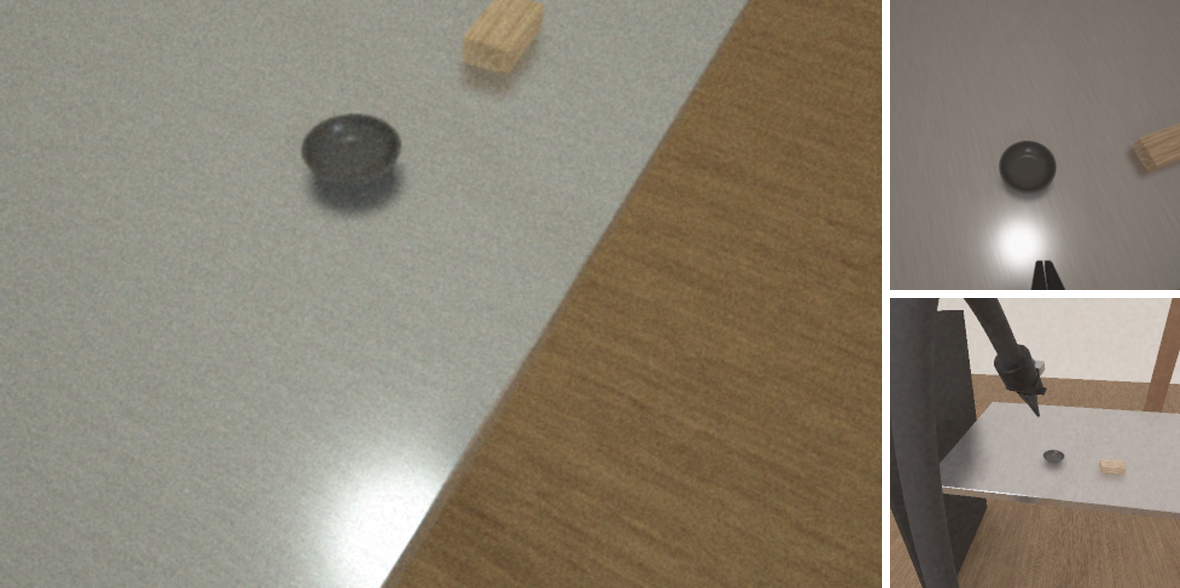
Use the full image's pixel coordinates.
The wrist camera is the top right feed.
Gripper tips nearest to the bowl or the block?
bowl
